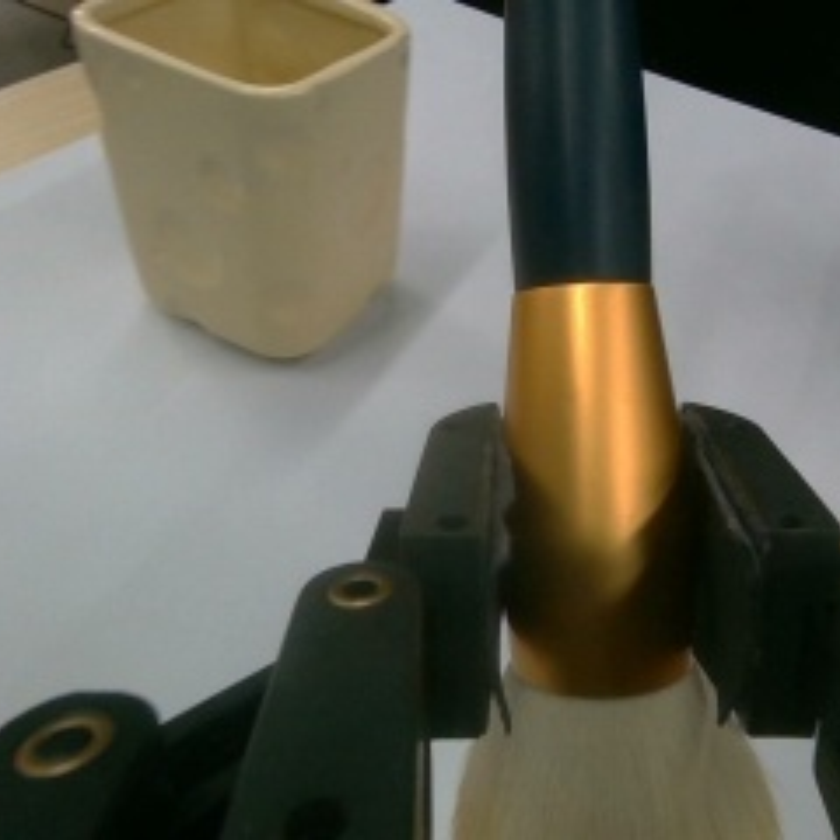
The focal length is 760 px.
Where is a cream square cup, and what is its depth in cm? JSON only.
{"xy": [246, 89], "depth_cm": 20.9}
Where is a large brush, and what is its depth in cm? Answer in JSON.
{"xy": [617, 761], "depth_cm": 7.1}
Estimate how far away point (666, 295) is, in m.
0.36
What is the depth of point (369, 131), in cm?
25.1
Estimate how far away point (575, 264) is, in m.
0.07
